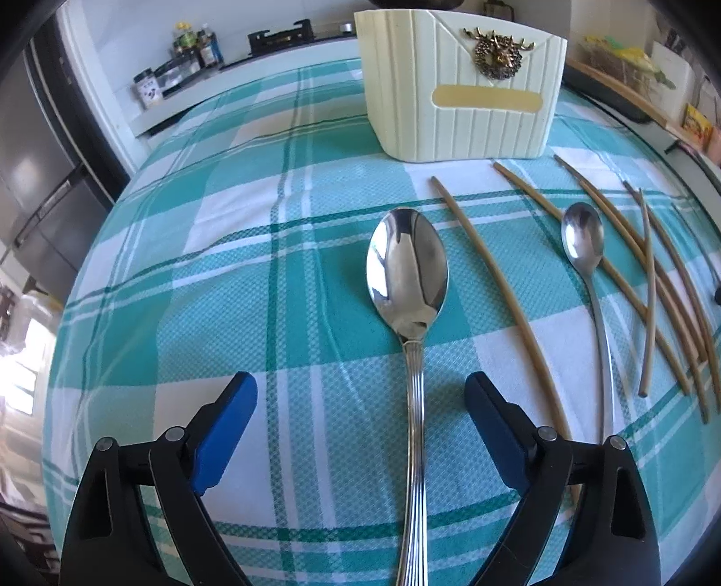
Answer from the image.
Point to the smaller spoon. Answer in JSON.
=> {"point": [582, 235]}
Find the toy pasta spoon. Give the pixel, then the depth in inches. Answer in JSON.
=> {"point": null, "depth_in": null}
How much is the distance from the large steel spoon near (x=409, y=276) to point (x=445, y=190) (inches)? Answer in JSON.
=> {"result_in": 3.2}
Give me the range from the camera to point (x=513, y=314). Use inches. Answer in JSON.
=> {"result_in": 5.0}
Check whether the camera can see a cream ribbed utensil holder. Answer in JSON.
=> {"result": true}
depth check: point (x=575, y=256) beyond point (x=373, y=111)? Answer in JSON.
=> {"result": false}
